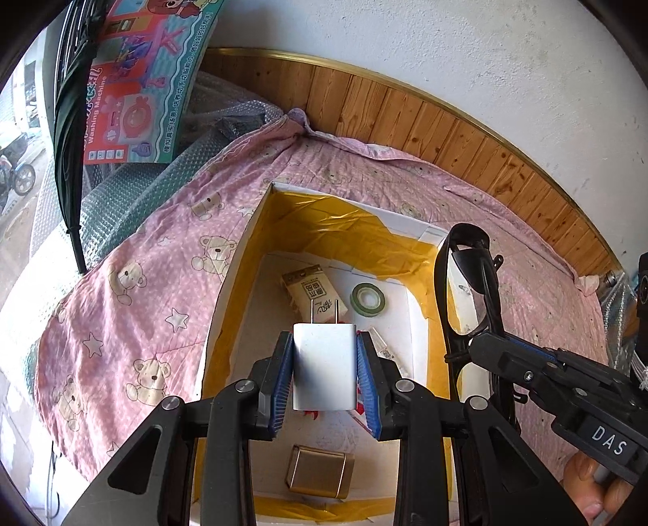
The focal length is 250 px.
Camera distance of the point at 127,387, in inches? approx. 7.5 inches
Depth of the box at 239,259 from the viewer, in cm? approx. 20.7 centimetres
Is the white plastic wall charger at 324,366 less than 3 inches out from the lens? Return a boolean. false
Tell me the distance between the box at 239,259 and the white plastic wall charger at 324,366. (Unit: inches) approx. 5.2 inches
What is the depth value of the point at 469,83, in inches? approx. 15.2 inches
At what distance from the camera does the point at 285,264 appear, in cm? approx. 33.1 centimetres
